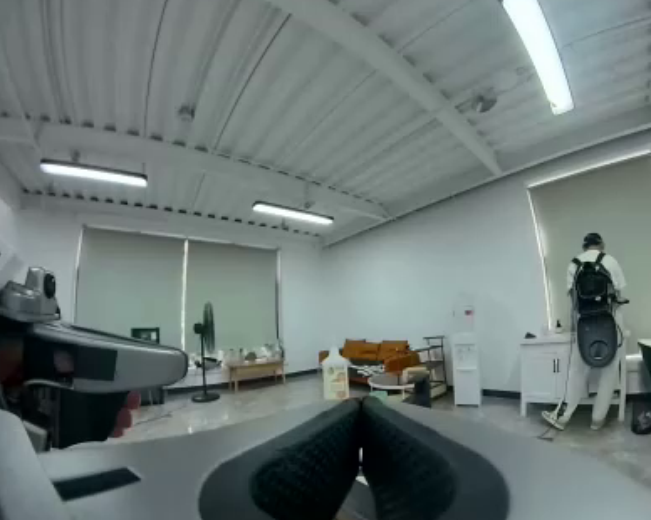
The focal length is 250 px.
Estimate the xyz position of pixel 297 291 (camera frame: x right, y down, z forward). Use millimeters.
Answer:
(-577, 638, 5245)

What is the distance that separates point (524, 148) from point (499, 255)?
4.647ft

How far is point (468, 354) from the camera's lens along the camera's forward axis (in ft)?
8.359

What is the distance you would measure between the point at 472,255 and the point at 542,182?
4.407 feet

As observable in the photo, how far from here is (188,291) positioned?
14.105 ft

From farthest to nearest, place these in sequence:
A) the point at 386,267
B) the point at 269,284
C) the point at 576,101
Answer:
the point at 269,284, the point at 386,267, the point at 576,101

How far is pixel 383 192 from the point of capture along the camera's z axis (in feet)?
12.293

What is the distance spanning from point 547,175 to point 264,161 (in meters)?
3.504

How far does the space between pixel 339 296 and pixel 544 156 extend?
416.8 cm

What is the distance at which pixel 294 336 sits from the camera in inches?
196.24

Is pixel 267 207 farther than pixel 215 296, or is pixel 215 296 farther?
pixel 215 296

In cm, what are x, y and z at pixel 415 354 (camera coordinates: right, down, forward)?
(126.2, 136.0, 332.6)

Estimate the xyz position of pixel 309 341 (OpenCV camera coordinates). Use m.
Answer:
(-0.350, 1.671, 5.103)

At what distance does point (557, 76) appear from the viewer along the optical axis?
1.124 m

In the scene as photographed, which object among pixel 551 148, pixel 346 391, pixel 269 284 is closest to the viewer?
pixel 346 391

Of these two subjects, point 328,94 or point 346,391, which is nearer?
point 346,391

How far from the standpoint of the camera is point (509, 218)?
2.735 meters

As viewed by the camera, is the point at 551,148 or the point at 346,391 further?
the point at 551,148

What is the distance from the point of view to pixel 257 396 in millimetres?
3677

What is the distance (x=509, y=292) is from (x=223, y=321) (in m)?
4.556

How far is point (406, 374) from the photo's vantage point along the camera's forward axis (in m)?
2.386

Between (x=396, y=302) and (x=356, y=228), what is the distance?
5.438 feet

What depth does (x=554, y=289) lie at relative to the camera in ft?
7.294
